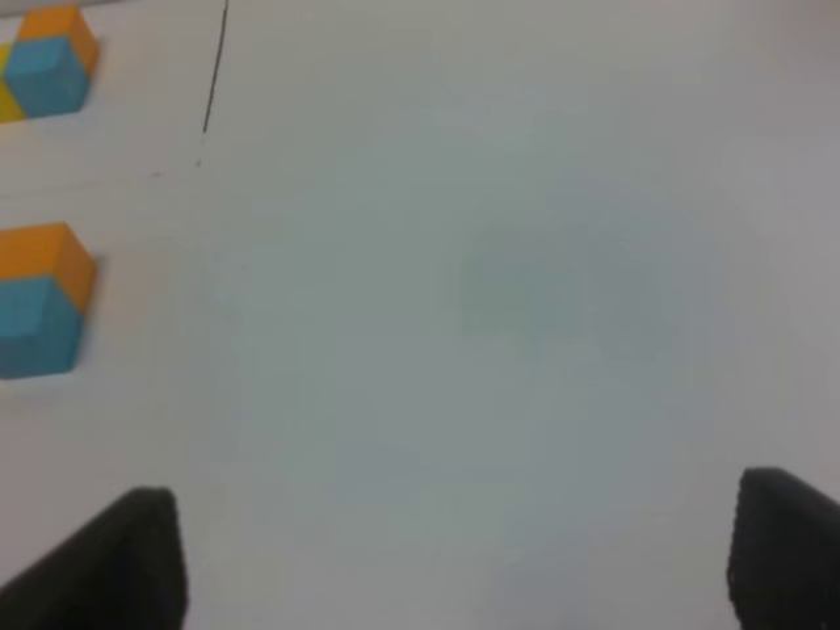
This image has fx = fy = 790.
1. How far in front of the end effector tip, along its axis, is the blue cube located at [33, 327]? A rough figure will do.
About 28cm.
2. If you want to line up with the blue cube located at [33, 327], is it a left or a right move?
Left, I think.
